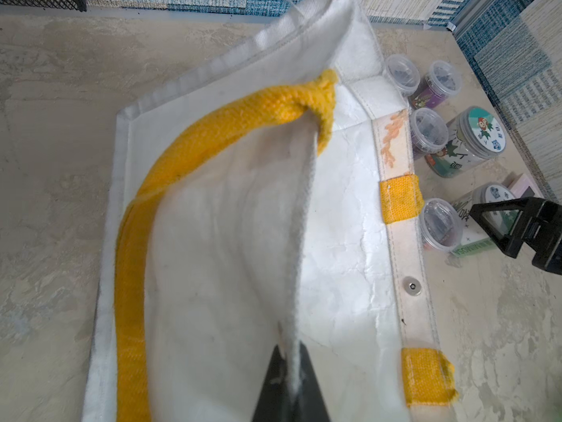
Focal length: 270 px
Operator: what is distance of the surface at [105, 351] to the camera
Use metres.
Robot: 0.264 metres from the camera.
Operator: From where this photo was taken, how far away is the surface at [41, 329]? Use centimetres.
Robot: The depth is 26.1 centimetres.
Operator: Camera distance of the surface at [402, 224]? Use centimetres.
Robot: The surface at [402, 224] sits about 24.8 centimetres away.
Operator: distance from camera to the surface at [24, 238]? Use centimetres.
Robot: 27.8 centimetres from the camera.
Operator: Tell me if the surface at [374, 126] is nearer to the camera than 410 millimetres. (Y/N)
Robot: Y
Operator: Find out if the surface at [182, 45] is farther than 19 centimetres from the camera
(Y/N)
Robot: Y
